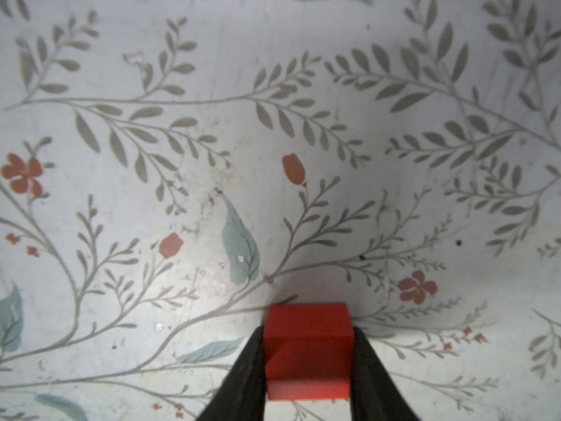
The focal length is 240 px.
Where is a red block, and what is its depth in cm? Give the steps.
Pixel: (308, 335)
Edges: (264, 353), (352, 351)
Apparent span = √((352 − 264)² + (353 − 351)²) = 88 px
Real span ≈ 3.1 cm
Distance = focal length × real span ÷ apparent span = 240 × 3.1 ÷ 88 = 8.5 cm
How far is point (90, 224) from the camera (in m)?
0.08
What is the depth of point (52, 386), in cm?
10.1
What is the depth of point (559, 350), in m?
0.10
